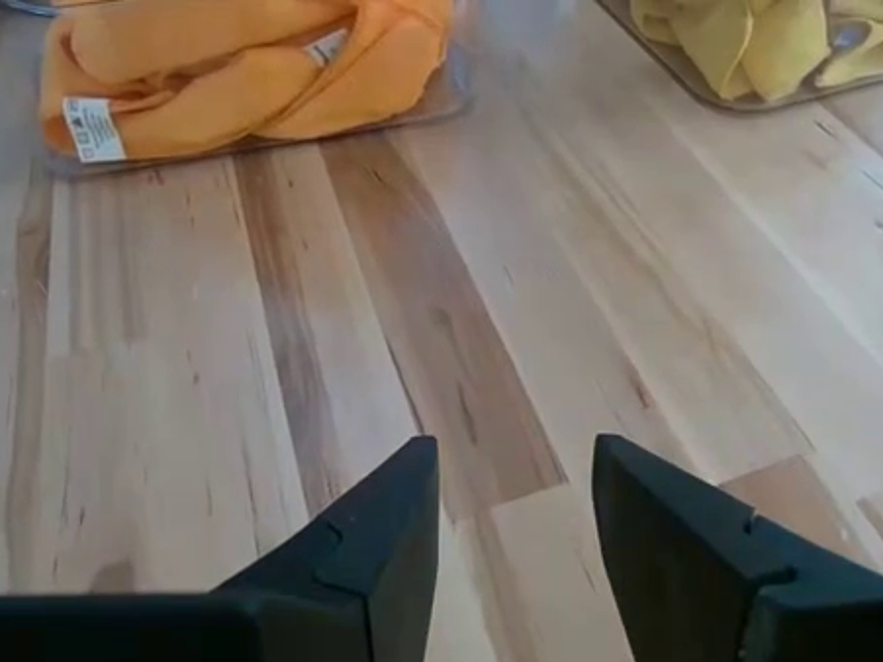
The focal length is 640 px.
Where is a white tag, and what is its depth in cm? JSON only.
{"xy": [96, 140], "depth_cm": 30.7}
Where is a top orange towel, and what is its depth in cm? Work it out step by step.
Location: (214, 71)
Edge pixels: (44, 79), (425, 79)
Apparent size = 425 - 44 = 381 px
Actual size ≈ 18.2 cm
Depth = focal length · actual size / apparent size = 640 · 18.2 / 381 = 30.6 cm
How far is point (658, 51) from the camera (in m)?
0.38
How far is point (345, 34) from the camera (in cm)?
29.7
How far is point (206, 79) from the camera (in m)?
0.30
